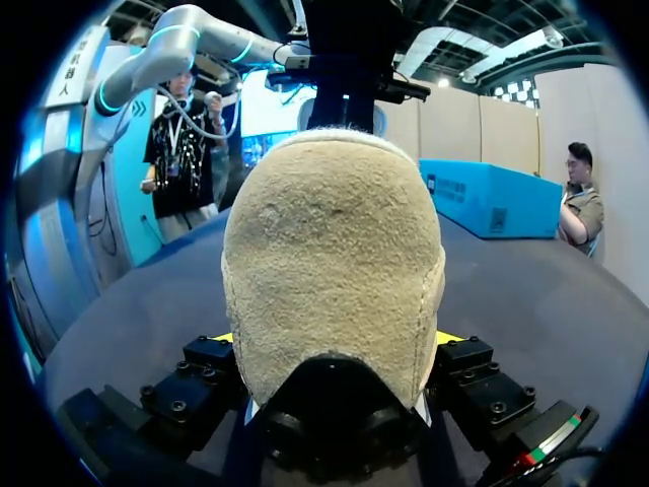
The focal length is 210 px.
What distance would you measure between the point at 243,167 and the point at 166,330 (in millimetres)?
2262

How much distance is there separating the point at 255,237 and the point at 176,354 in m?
0.149

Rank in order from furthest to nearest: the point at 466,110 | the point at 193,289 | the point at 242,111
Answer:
the point at 466,110 → the point at 242,111 → the point at 193,289

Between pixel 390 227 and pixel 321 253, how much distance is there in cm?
2.2

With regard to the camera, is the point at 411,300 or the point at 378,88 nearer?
the point at 411,300

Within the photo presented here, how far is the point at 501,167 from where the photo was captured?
0.929ft

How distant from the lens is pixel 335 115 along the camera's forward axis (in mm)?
133

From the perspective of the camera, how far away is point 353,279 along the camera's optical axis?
6.1 cm

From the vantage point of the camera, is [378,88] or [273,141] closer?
[378,88]

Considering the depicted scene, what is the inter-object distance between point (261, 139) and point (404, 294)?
2.311 meters

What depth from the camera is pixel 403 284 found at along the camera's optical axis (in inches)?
2.48

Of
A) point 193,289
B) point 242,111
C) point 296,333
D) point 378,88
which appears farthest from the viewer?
point 242,111

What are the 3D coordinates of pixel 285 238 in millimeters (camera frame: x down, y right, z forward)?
(-3, -16, 61)

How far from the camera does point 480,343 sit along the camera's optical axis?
0.237 ft

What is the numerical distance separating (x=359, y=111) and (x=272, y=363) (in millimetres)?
162

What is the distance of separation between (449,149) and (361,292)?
249.0 cm

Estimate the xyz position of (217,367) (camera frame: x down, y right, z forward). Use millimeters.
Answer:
(46, -47, 64)

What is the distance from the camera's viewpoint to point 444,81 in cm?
187.4

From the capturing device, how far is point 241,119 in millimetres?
1508

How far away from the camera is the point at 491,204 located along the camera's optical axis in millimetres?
313

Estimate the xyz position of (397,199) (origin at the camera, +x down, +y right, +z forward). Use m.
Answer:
(-0.015, 0.018, 0.062)

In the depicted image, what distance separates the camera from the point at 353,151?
2.37 inches

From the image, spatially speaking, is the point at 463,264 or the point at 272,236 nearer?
the point at 272,236
